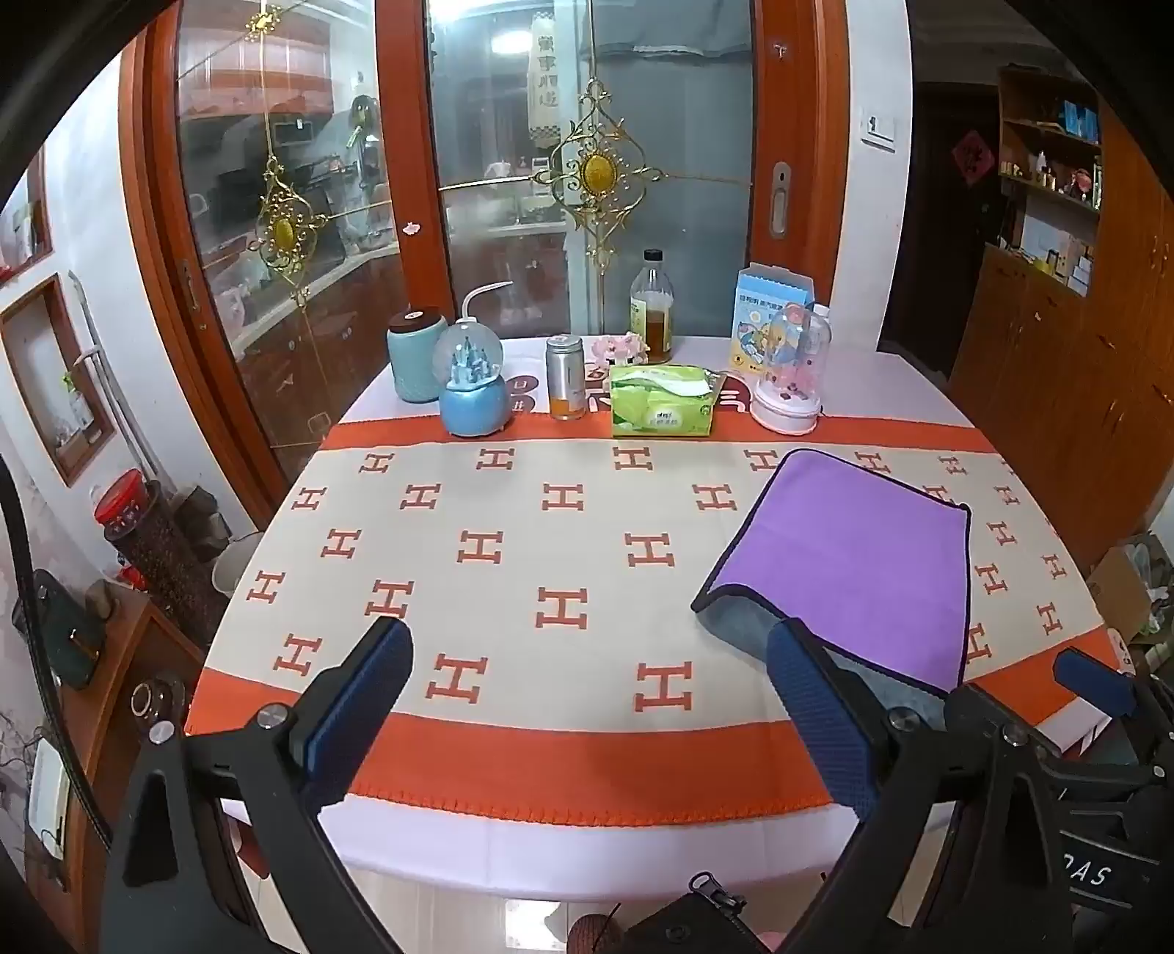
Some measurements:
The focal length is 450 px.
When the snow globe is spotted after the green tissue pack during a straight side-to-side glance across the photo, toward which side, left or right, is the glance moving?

left

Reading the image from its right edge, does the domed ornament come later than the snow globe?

no

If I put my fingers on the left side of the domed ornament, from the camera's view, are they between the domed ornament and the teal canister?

yes

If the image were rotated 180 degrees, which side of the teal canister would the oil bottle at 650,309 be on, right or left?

left

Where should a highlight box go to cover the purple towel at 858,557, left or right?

right

